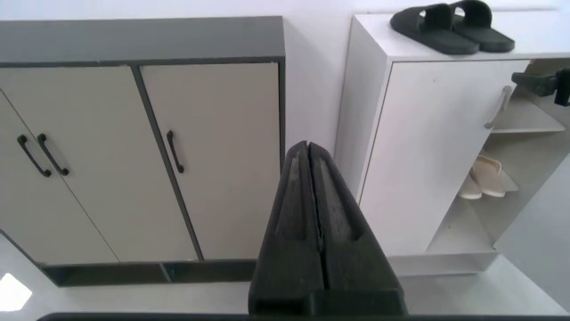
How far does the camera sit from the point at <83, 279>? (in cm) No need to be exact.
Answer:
About 99 centimetres
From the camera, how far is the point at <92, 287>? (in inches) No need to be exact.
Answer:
About 39 inches
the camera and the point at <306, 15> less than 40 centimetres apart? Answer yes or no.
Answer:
No
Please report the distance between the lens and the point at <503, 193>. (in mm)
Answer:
About 801 millimetres
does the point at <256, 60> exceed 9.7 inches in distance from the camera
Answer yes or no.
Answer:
Yes
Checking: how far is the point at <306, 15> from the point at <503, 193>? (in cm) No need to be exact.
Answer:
About 71 centimetres
